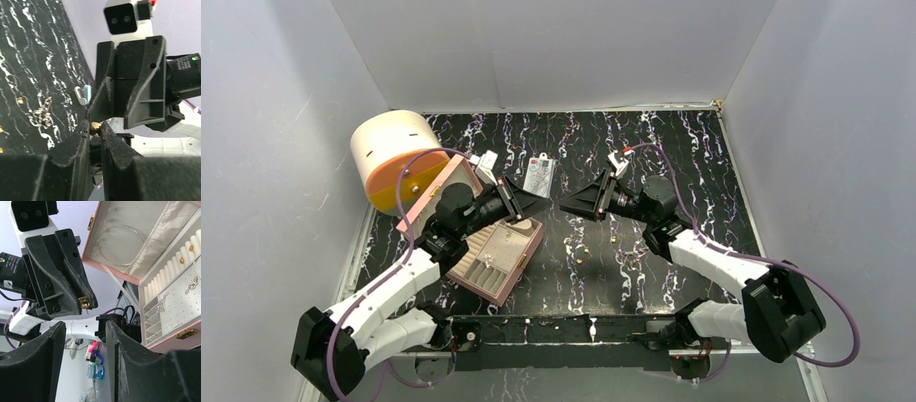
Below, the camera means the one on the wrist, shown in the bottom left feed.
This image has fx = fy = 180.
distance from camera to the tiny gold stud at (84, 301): 173 millimetres
